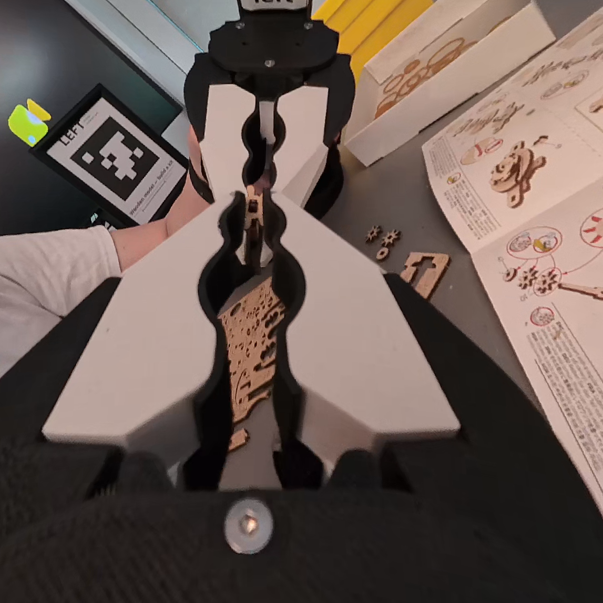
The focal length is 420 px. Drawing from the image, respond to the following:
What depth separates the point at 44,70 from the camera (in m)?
1.301

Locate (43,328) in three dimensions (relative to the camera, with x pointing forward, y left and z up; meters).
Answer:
(0.410, 0.261, -0.024)

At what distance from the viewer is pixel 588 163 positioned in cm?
20.6

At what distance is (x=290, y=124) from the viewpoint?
195mm

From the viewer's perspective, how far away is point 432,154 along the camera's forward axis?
0.310m

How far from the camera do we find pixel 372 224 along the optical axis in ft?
1.084

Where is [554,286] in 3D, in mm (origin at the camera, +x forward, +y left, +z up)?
(191, -104, 10)

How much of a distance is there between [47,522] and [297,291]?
0.195 feet

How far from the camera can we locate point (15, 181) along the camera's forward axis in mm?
1553

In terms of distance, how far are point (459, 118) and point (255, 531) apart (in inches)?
13.26

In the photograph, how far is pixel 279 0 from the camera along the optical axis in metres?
0.215

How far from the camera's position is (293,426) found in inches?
3.13

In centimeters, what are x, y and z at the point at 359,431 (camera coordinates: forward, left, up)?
(7.0, -0.8, -1.9)

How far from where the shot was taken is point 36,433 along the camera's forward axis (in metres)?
0.064
